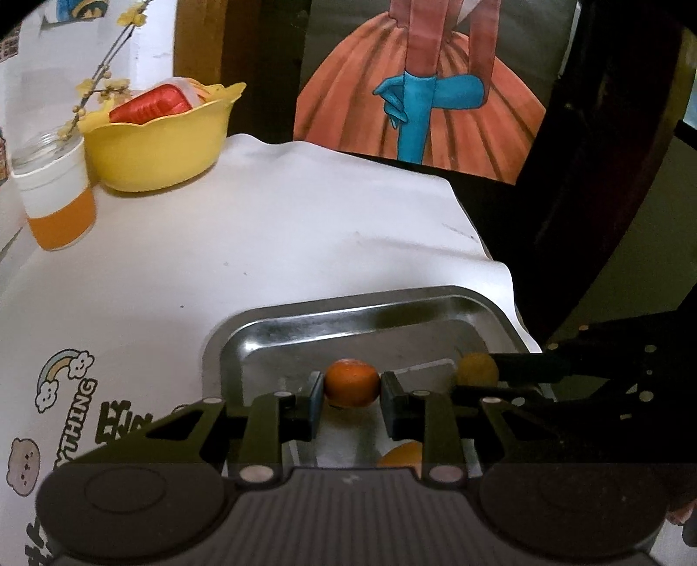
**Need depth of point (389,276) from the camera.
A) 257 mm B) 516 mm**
A) 257 mm

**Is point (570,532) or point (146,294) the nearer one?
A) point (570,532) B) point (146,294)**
A) point (570,532)

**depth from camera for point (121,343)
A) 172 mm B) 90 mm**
A) 172 mm

